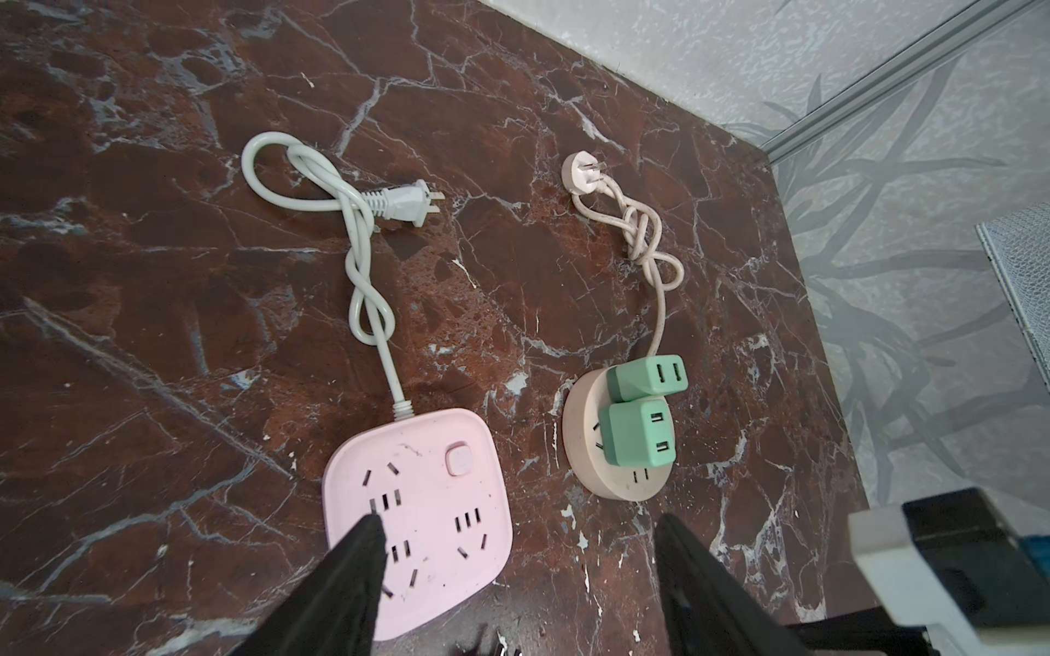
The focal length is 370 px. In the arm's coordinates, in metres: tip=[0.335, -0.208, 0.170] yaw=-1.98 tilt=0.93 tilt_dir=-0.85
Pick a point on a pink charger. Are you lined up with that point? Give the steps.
Pink charger: at (417, 472)
Where the gripper would land if lowered straight down: (399, 503)
Gap right in the image ≈ 0.008 m
Gap up in the image ≈ 0.014 m
Image right, in the arm's axes = (cos(yaw), sin(yaw)) = (cos(-1.98), sin(-1.98)) = (-0.398, -0.917)
Image up, in the arm's axes = (-sin(yaw), cos(yaw)) = (0.917, -0.398)
Move = gap right × image right + gap up × image up = 0.008 × (-0.398, -0.917) + 0.014 × (0.917, -0.398) = (0.010, -0.013) m
Goal = tip + move = (0.335, -0.208) + (0.010, -0.013) = (0.345, -0.221) m
Length of the move = √(0.010² + (-0.013)²) = 0.016 m
Lined up (within 0.02 m)? 0.016 < 0.02, so yes
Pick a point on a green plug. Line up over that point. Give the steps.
Green plug: at (636, 422)
Where the gripper would land if lowered straight down: (399, 503)
Gap right in the image ≈ 0.145 m
Gap up in the image ≈ 0.043 m
Image right, in the arm's axes = (cos(yaw), sin(yaw)) = (cos(-1.98), sin(-1.98)) = (-0.398, -0.917)
Image up, in the arm's axes = (-sin(yaw), cos(yaw)) = (0.917, -0.398)
Move = gap right × image right + gap up × image up = 0.145 × (-0.398, -0.917) + 0.043 × (0.917, -0.398) = (-0.018, -0.150) m
Goal = tip + move = (0.335, -0.208) + (-0.018, -0.150) = (0.317, -0.358) m
Length of the move = √((-0.018)² + (-0.150)²) = 0.151 m
Lined up before the move (within 0.02 m)? 0.151 ≥ 0.02, so no
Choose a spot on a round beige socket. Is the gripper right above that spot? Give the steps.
Round beige socket: at (621, 484)
Where the gripper would land if lowered straight down: (399, 503)
Gap right in the image ≈ 0.165 m
Gap up in the image ≈ 0.005 m
Image right, in the arm's axes = (cos(yaw), sin(yaw)) = (cos(-1.98), sin(-1.98)) = (-0.398, -0.917)
Image up, in the arm's axes = (-sin(yaw), cos(yaw)) = (0.917, -0.398)
Move = gap right × image right + gap up × image up = 0.165 × (-0.398, -0.917) + 0.005 × (0.917, -0.398) = (-0.061, -0.153) m
Goal = tip + move = (0.335, -0.208) + (-0.061, -0.153) = (0.274, -0.361) m
Length of the move = √((-0.061)² + (-0.153)²) = 0.165 m
Lined up (within 0.02 m)? 0.165 ≥ 0.02, so no
